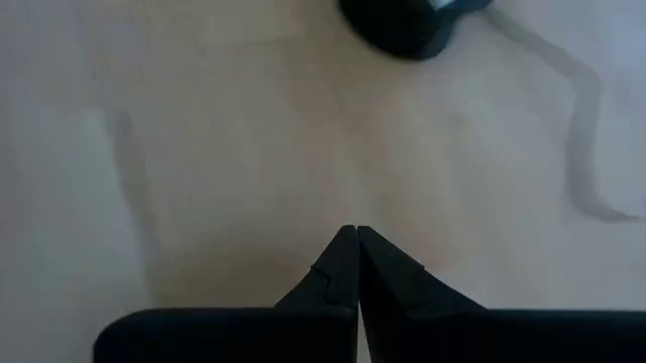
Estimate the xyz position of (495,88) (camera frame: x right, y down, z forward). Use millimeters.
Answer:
(92, -51, 178)

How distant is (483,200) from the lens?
160mm

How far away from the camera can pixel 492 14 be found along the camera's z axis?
7.49 inches

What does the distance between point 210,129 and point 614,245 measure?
0.22 meters

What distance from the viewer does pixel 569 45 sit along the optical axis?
0.20 m

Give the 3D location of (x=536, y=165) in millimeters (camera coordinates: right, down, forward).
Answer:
(112, -9, 175)

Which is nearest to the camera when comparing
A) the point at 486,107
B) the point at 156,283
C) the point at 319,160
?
the point at 156,283

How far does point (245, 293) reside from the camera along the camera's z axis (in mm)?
121

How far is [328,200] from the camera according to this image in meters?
0.14

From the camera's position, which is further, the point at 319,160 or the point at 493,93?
the point at 493,93

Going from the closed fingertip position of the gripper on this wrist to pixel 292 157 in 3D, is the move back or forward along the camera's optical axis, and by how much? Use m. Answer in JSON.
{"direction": "forward", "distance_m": 0.028}

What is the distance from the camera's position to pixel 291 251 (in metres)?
0.13

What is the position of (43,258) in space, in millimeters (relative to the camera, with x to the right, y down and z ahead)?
(-92, 25, 106)

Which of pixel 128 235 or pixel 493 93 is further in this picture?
pixel 493 93

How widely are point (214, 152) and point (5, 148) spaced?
0.07 metres

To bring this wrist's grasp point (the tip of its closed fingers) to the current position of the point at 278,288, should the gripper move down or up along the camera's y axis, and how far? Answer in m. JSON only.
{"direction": "down", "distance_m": 0.022}

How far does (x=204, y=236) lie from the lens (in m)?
0.12

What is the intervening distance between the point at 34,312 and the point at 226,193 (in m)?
0.07

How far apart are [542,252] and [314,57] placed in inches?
5.79

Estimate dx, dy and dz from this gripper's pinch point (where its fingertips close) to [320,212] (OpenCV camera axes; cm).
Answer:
(-1.3, -0.6, 2.6)

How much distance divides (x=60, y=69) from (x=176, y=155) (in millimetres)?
52

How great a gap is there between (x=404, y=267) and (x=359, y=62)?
0.372 ft

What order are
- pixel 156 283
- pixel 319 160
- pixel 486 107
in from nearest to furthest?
1. pixel 156 283
2. pixel 319 160
3. pixel 486 107

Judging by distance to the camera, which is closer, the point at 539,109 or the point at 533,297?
the point at 533,297

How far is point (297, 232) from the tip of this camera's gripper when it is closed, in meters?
0.03

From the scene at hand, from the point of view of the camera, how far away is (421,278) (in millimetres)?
69

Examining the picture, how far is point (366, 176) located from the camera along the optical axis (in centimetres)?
14.5
